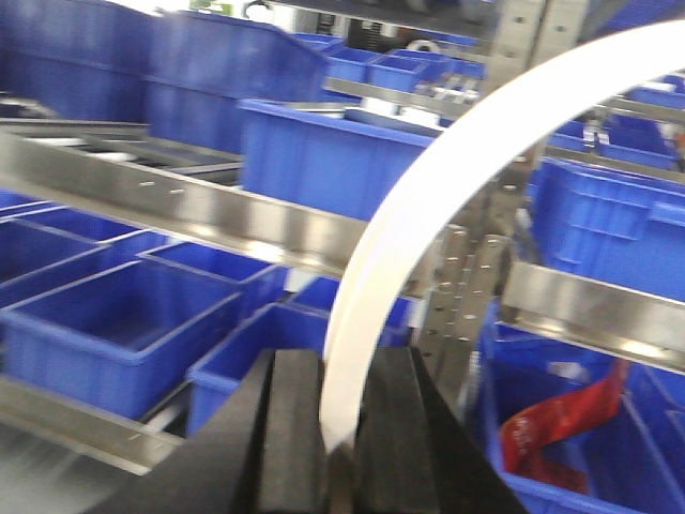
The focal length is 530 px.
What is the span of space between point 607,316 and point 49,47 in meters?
1.27

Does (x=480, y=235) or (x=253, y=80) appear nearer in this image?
(x=480, y=235)

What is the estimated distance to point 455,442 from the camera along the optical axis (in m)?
0.08

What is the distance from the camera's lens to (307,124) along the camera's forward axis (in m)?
0.89

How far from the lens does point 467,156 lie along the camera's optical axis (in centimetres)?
9.0

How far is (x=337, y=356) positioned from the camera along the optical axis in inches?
3.76

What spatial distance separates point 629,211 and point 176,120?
938mm

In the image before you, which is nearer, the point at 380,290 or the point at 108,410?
the point at 380,290

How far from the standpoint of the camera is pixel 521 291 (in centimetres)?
79.5

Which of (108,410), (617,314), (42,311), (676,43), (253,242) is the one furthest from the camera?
(42,311)

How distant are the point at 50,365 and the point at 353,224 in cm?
77.0

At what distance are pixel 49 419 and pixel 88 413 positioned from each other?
0.362 feet

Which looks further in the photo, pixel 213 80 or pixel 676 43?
pixel 213 80

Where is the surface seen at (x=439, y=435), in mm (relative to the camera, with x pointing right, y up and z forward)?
(17, -32, 84)

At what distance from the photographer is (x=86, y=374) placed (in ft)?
3.67

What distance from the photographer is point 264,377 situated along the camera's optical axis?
102mm

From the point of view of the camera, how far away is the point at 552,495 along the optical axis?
34.91 inches

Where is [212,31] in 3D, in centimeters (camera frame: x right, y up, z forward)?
(-25.4, 43.4, 113.4)

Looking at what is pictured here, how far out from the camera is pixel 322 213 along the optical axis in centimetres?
86.3

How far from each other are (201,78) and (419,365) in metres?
1.16

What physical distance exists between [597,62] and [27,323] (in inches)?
49.94

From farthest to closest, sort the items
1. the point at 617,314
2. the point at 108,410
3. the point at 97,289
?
1. the point at 97,289
2. the point at 108,410
3. the point at 617,314

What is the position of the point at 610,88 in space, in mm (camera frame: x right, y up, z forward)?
(47, 24, 89)
